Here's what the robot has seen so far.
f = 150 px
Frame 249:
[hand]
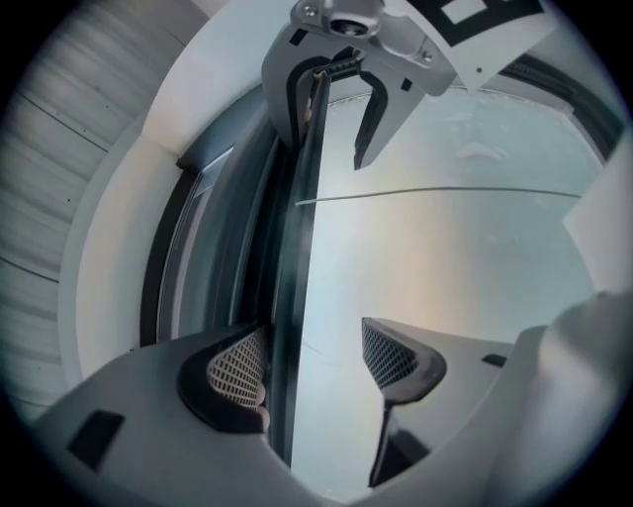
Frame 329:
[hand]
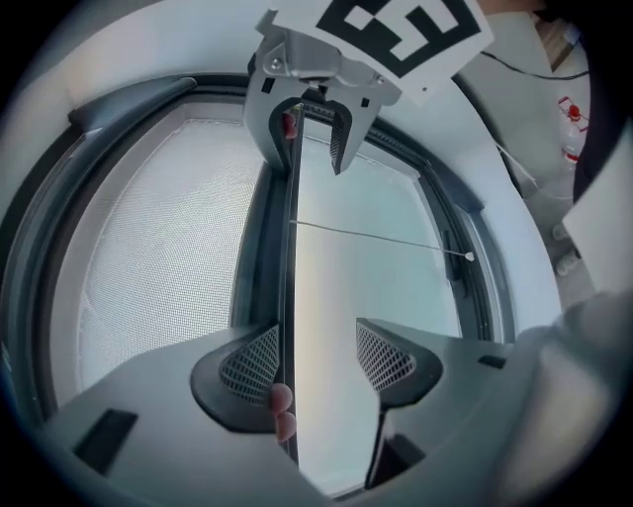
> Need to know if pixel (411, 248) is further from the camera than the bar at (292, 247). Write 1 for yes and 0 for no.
1
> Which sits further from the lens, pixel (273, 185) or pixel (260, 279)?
pixel (273, 185)
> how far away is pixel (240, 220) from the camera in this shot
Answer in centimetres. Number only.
19.9
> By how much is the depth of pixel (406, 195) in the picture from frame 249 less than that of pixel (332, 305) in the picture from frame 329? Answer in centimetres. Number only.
4.0
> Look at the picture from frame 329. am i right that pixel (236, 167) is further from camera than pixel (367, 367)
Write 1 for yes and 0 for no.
1
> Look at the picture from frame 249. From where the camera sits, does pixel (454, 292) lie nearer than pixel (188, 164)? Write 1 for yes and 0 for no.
1
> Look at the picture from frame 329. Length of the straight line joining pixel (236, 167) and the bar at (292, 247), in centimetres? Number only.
21.6
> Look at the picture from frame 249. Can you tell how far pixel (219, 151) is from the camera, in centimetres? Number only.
46.7
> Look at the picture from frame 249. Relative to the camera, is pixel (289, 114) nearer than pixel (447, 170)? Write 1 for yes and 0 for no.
1
